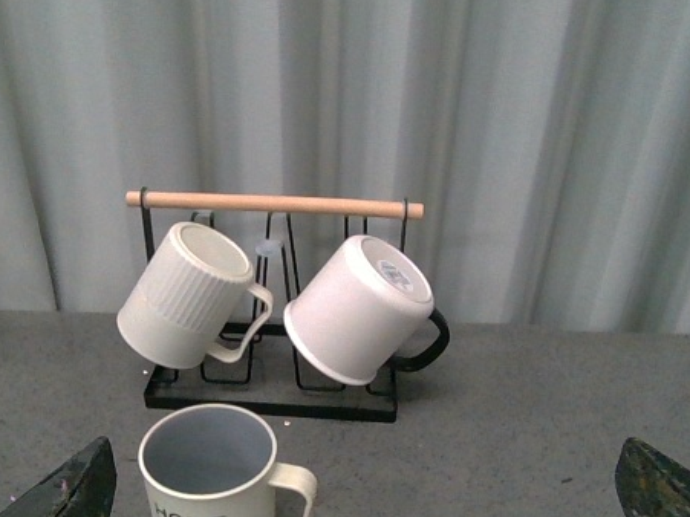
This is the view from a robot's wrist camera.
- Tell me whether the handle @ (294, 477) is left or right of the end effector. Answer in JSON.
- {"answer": "left"}
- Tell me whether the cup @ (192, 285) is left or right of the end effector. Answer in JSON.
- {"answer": "left"}
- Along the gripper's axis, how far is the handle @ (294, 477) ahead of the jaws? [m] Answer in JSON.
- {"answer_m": 0.193}
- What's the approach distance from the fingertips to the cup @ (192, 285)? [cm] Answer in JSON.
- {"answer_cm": 33.6}
